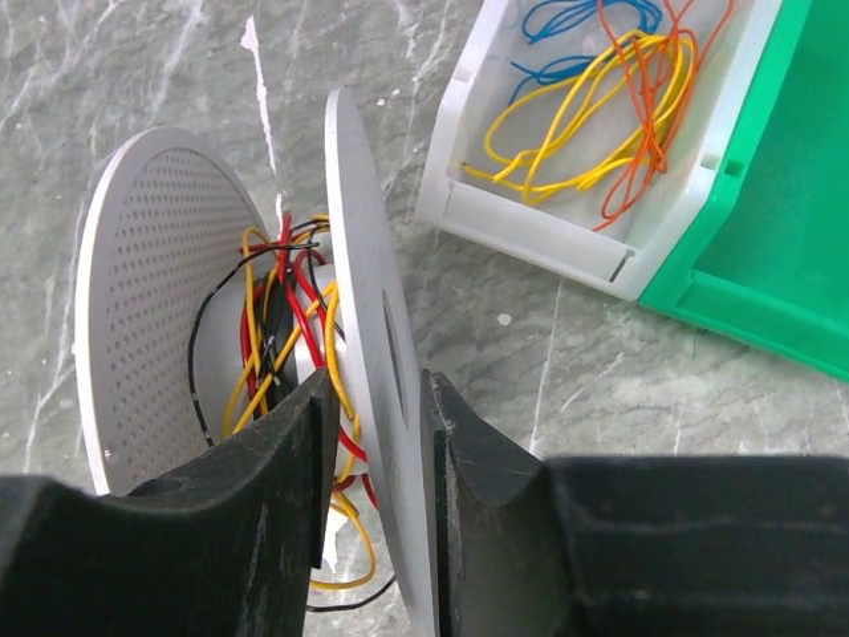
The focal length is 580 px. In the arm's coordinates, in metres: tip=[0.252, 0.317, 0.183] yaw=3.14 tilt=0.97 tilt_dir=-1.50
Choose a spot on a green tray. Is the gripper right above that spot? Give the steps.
Green tray: pixel (807, 268)
Where the gripper would land: (379, 388)
Offset right in the image ~ 0.206 m
Offset up in the image ~ 0.059 m
Image right, in the arm's axes = (cos(yaw), sin(yaw)) = (cos(3.14), sin(3.14)) = (-1.000, 0.002)
Image up, in the arm's axes = (-sin(yaw), cos(yaw)) = (-0.002, -1.000)
Move = offset right * image right + offset up * image up = 0.206 * (-1.000, 0.002) + 0.059 * (-0.002, -1.000) = (-0.206, -0.059) m
Target = tip + move = (0.252, 0.317) + (-0.206, -0.059) = (0.046, 0.258) m
Length of the move = sqrt((-0.206)**2 + (-0.059)**2) = 0.214 m
Lined up (within 0.02 m)? 0.214 >= 0.02, so no
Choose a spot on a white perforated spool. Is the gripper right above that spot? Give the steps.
White perforated spool: pixel (170, 218)
Where the gripper would land: (379, 388)
Offset right in the image ~ -0.078 m
Offset up in the image ~ 0.057 m
Image right, in the arm's axes = (cos(yaw), sin(yaw)) = (cos(3.14), sin(3.14)) = (-1.000, 0.002)
Image up, in the arm's axes = (-sin(yaw), cos(yaw)) = (-0.002, -1.000)
Move = offset right * image right + offset up * image up = -0.078 * (-1.000, 0.002) + 0.057 * (-0.002, -1.000) = (0.078, -0.057) m
Target = tip + move = (0.252, 0.317) + (0.078, -0.057) = (0.330, 0.260) m
Length of the move = sqrt(0.078**2 + (-0.057)**2) = 0.097 m
Lined up (within 0.02 m)? 0.097 >= 0.02, so no
